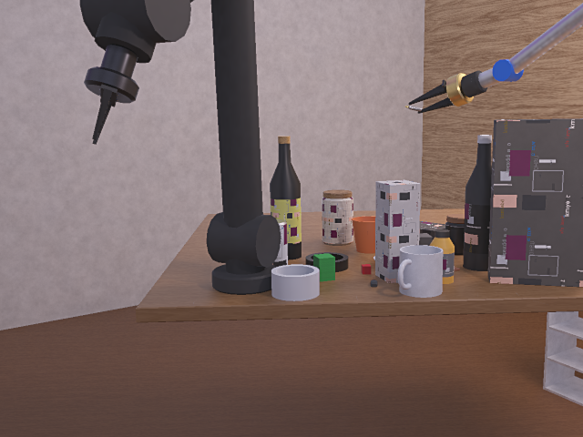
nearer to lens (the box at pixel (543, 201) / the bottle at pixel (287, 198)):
box
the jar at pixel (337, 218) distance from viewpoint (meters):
1.6
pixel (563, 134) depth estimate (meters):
1.2
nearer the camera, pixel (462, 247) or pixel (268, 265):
pixel (268, 265)
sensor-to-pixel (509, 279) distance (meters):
1.2
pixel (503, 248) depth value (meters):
1.2
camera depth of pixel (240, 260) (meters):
1.2
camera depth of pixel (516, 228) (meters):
1.2
